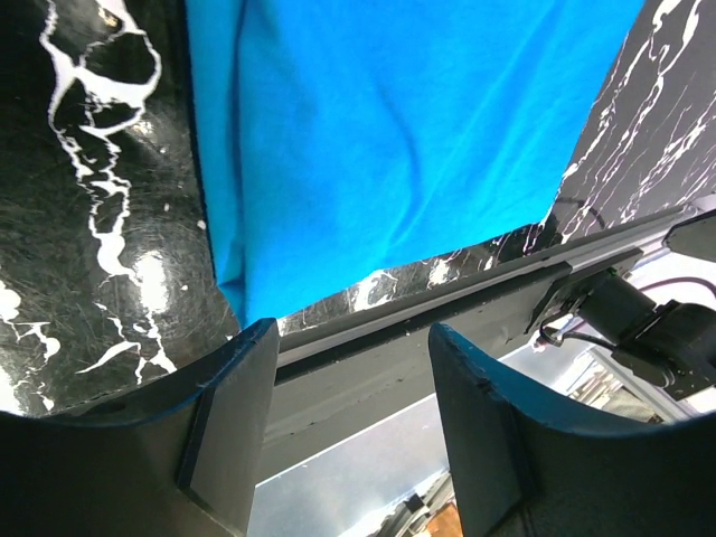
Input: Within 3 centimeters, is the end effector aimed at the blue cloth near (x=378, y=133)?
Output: no
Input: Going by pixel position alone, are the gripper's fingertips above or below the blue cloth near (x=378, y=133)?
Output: below
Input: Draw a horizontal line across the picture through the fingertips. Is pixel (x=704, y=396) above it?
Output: no
